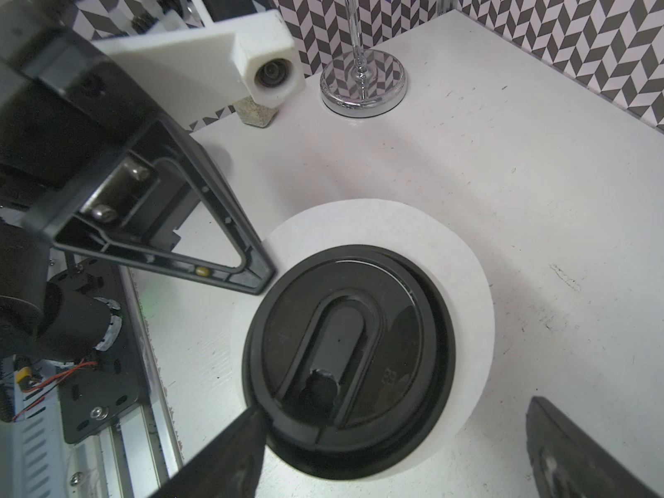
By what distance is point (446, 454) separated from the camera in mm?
229

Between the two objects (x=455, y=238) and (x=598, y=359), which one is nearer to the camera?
(x=455, y=238)

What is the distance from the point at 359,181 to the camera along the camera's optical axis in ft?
1.32

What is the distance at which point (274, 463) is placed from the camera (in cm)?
25.5

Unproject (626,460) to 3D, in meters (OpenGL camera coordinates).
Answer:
(0.252, -0.170, -0.197)

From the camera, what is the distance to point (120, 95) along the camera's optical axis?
4.81 inches

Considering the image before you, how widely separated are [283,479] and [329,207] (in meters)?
0.23

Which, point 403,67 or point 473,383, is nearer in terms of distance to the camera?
point 473,383

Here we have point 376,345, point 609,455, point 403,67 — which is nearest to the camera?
point 609,455

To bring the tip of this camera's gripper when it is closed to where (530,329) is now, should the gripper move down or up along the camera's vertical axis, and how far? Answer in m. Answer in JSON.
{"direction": "down", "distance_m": 0.026}

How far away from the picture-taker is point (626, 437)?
204 mm

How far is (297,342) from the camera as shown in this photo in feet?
0.39

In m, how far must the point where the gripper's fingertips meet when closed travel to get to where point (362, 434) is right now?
0.01

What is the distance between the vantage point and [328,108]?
1.607 ft

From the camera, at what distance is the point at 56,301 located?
0.30m

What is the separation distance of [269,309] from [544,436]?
0.11 meters

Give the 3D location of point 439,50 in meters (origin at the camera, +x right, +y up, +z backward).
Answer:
(0.214, 0.363, -0.533)

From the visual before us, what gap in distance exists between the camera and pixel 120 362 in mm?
322

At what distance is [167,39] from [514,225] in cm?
36.0

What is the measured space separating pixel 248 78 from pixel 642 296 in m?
0.41

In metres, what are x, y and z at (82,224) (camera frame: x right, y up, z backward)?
(-0.101, 0.009, -0.133)

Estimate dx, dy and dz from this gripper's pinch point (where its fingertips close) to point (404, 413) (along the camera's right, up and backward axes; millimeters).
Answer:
(11, -3, -6)

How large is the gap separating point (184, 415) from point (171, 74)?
278 millimetres

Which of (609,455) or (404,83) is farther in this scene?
(404,83)

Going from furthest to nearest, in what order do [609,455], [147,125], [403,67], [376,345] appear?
[403,67]
[147,125]
[376,345]
[609,455]

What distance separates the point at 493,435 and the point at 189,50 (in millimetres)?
331

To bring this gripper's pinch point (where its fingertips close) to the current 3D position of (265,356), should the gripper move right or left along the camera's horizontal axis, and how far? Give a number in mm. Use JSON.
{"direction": "left", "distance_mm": 42}
